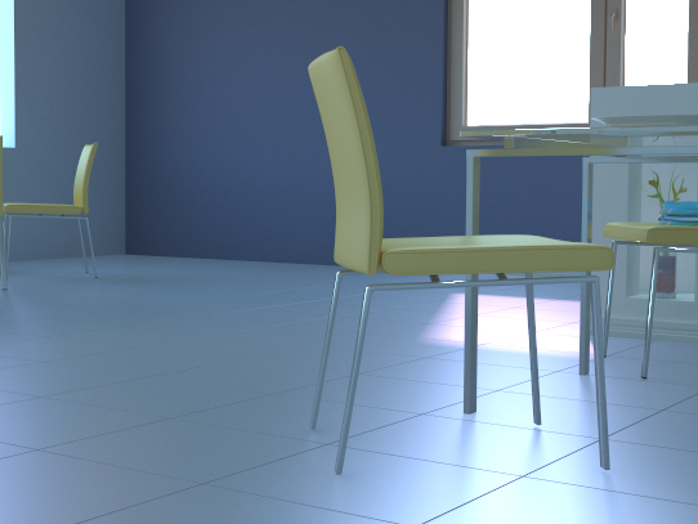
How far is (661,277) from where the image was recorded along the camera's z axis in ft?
11.9

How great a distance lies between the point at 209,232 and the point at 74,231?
0.90m

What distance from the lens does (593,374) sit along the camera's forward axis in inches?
117

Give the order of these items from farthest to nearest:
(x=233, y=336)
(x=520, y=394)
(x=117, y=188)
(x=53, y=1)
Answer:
(x=117, y=188), (x=53, y=1), (x=233, y=336), (x=520, y=394)

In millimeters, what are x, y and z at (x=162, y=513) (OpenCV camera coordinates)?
(-270, 364, 1649)

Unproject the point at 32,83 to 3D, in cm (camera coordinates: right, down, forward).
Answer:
(-201, -114, 715)

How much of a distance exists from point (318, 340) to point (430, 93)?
3273mm

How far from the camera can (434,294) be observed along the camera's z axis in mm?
5140

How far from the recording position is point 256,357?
3176 mm

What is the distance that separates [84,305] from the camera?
4.48 m

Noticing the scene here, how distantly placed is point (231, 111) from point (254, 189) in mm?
541

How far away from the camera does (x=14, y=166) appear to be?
23.2 feet

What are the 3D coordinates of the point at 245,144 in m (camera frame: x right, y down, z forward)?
(-0.67, -0.75, 7.28)

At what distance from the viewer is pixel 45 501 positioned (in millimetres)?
1698

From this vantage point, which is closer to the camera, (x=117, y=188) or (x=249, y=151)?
(x=249, y=151)

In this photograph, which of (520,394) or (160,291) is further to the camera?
(160,291)

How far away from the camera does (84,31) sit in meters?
7.50

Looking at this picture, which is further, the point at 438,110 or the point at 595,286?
the point at 438,110

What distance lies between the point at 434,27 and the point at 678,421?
4451 mm

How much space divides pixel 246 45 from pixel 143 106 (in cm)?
96

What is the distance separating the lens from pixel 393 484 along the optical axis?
1.83 meters

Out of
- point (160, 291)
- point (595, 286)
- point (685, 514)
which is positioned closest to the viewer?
point (685, 514)

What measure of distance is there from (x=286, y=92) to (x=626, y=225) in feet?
14.1
